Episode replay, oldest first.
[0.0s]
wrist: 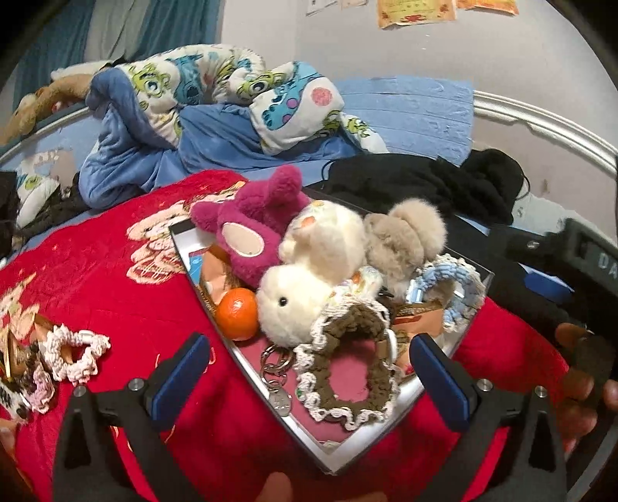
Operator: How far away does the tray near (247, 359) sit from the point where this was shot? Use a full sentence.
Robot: The image puts the tray near (247, 359) at a depth of 6.2 inches.
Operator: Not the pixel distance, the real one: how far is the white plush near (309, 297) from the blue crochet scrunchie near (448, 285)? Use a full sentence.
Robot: Going straight from the white plush near (309, 297) to the blue crochet scrunchie near (448, 285) covers 4.7 inches.
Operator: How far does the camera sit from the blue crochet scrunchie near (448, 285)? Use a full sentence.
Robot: The blue crochet scrunchie near (448, 285) appears at a camera distance of 6.7 inches.
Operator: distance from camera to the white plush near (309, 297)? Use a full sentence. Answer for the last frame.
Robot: From where the picture was taken, the white plush near (309, 297) is about 5.6 inches away.
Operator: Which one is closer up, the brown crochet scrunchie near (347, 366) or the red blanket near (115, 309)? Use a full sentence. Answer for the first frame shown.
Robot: Of the brown crochet scrunchie near (347, 366) and the red blanket near (115, 309), the camera is closer to the brown crochet scrunchie.
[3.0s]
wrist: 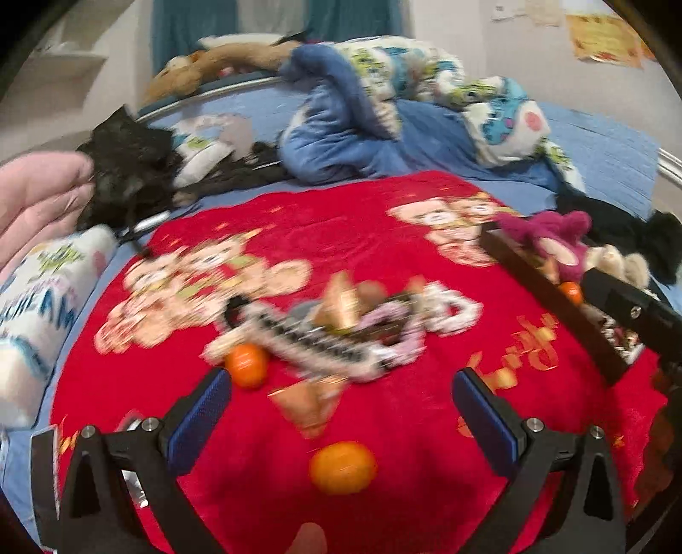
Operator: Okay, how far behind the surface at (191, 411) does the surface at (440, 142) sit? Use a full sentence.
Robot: From the viewpoint, the surface at (440, 142) is farther than the surface at (191, 411) by approximately 27.9 inches.
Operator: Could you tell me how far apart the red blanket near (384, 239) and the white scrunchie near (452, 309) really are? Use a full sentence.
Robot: The distance from the red blanket near (384, 239) to the white scrunchie near (452, 309) is 7.8 inches.
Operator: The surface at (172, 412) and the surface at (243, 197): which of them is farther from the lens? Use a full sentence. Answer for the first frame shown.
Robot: Comparing the surface at (243, 197) and the surface at (172, 412), the more distant object is the surface at (243, 197).
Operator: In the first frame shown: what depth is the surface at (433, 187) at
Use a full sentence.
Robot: The surface at (433, 187) appears at a camera distance of 13.6 inches.
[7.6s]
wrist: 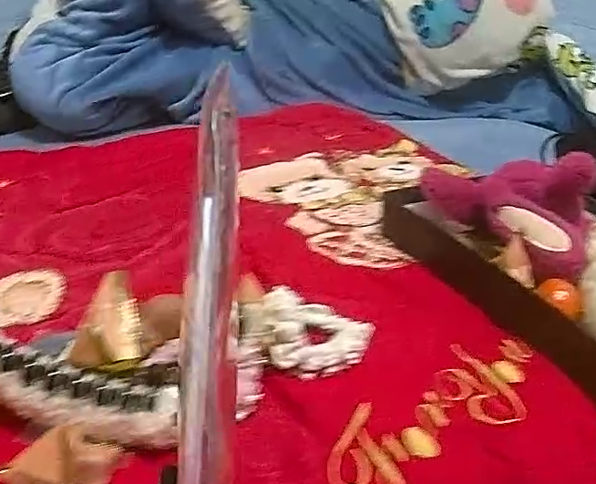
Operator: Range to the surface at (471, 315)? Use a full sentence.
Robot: By my estimate, the surface at (471, 315) is 15.1 inches from the camera.
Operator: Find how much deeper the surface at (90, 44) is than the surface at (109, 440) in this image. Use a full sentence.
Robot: Along the depth axis, the surface at (90, 44) lies beyond the surface at (109, 440) by 23.8 inches.
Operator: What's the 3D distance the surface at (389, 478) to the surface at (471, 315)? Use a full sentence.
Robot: The segment joining the surface at (389, 478) and the surface at (471, 315) has a length of 6.7 inches.
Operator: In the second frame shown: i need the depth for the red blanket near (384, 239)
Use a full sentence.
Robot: Seen from the camera, the red blanket near (384, 239) lies at a depth of 16.8 inches.
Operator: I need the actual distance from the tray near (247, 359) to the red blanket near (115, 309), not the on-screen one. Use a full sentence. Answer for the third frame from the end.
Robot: The actual distance between the tray near (247, 359) and the red blanket near (115, 309) is close to 6.8 inches.
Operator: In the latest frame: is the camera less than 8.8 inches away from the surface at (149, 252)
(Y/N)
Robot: N.
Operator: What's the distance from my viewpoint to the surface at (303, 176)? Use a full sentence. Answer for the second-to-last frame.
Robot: Relative to the camera, the surface at (303, 176) sits at a depth of 29.8 inches.
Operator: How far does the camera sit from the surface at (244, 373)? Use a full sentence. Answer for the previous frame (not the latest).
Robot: The surface at (244, 373) lies at roughly 7.8 inches from the camera.
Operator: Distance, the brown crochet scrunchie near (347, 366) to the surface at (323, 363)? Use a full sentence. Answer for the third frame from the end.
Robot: A string stretched from the brown crochet scrunchie near (347, 366) to the surface at (323, 363) would measure 1.4 inches.
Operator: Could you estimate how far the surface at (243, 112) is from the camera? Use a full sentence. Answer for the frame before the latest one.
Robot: The distance from the camera to the surface at (243, 112) is 38.3 inches.
